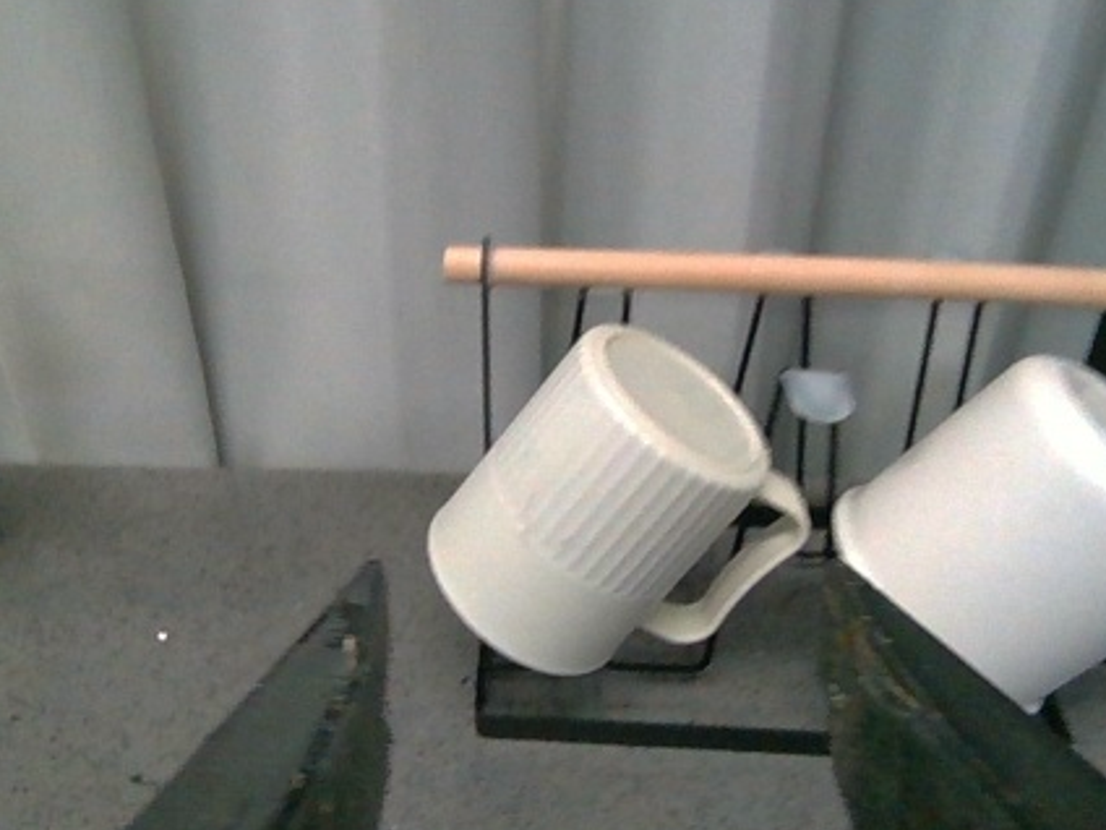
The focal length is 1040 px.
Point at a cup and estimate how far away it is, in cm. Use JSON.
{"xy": [635, 458], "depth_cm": 30.7}
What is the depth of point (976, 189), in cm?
46.1
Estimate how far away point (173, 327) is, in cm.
50.2
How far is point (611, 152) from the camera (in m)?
0.475
